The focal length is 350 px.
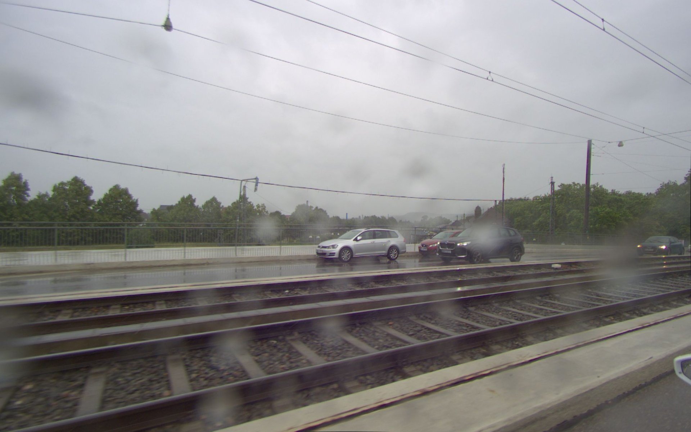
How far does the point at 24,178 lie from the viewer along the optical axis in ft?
178

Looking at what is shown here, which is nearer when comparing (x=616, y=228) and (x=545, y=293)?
(x=545, y=293)

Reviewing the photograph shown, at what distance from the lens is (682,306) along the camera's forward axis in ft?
18.9

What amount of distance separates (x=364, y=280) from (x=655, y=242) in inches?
1056

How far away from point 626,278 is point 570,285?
8.87 ft

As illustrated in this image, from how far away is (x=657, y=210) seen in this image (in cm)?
7210

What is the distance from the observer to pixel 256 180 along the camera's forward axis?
60.9 feet

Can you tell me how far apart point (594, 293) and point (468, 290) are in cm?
282

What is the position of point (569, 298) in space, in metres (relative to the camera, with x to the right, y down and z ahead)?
(4.40, 1.51, 7.03)

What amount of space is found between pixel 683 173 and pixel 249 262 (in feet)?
264

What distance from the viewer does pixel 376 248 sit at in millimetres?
16550

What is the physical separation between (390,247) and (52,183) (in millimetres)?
69196

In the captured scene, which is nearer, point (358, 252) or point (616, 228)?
point (358, 252)

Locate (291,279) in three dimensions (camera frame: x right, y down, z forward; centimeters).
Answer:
(-134, 137, 836)

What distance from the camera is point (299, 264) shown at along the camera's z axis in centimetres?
1650

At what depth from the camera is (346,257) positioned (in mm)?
15468

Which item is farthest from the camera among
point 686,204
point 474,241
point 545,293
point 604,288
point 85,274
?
point 686,204

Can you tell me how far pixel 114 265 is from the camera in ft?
42.2

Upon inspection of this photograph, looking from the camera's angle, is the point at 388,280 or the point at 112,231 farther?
the point at 112,231

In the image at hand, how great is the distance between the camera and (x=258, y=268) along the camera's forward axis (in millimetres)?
15574

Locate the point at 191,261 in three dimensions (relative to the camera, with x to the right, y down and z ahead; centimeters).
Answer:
(-629, 165, 1420)

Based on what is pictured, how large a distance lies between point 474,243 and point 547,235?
79.9ft

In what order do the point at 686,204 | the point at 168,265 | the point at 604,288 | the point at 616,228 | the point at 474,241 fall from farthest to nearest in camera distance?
1. the point at 686,204
2. the point at 616,228
3. the point at 474,241
4. the point at 168,265
5. the point at 604,288
